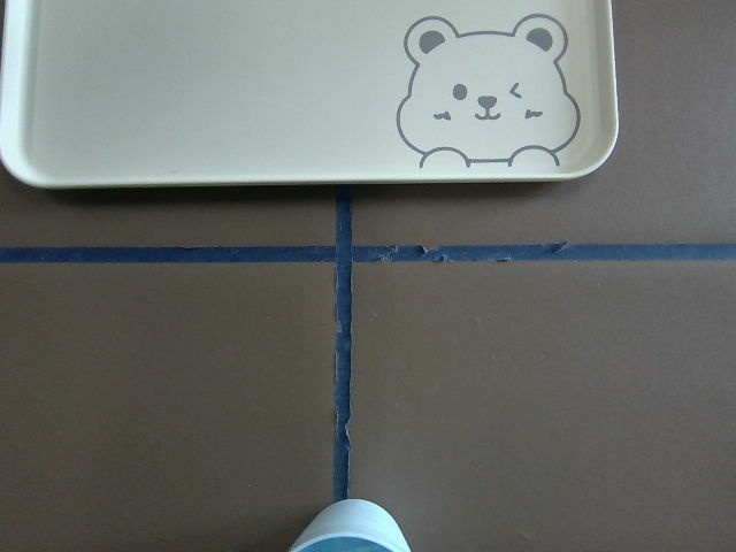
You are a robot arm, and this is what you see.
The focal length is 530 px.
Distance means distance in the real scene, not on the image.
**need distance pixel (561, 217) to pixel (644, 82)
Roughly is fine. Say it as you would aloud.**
Four inches.

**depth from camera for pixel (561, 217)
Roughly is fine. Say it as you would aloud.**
Thirteen inches.

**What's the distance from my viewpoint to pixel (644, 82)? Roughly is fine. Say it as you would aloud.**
Thirteen inches.

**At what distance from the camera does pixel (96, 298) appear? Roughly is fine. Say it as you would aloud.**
Thirteen inches.

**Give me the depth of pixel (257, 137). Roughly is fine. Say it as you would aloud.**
Thirteen inches.

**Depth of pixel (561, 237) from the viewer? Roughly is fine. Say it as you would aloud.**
Thirteen inches.

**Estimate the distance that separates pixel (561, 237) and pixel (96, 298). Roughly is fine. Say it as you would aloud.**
Eleven inches.

